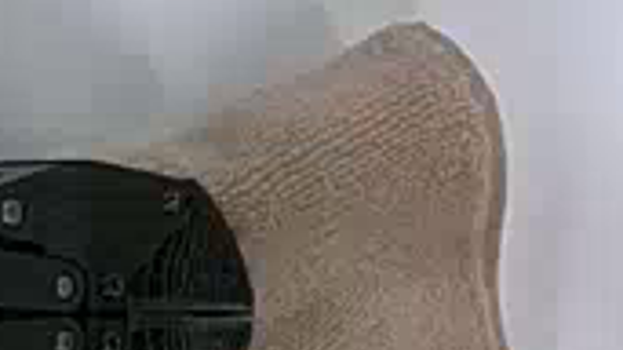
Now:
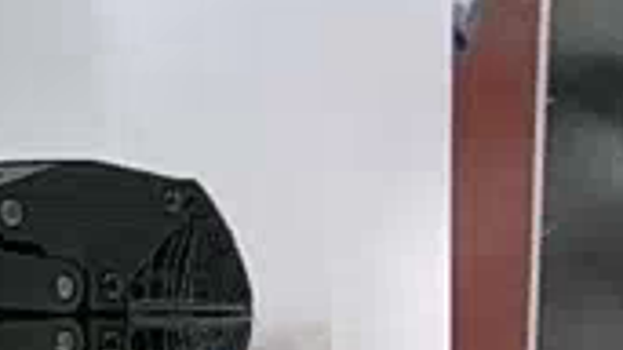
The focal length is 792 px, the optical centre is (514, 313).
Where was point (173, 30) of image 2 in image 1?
out of view
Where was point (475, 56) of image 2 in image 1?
out of view
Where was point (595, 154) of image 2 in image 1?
out of view
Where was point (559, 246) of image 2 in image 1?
out of view
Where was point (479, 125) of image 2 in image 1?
out of view
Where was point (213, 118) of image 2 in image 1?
out of view
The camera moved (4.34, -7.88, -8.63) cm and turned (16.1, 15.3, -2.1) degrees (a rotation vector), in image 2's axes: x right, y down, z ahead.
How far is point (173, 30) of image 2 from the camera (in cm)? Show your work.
Same point in image 1: out of view, so can't triangulate
Estimated depth ≈ 30.2 cm
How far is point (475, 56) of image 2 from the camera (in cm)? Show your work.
Same point in image 1: out of view, so can't triangulate
Estimated depth ≈ 253.1 cm
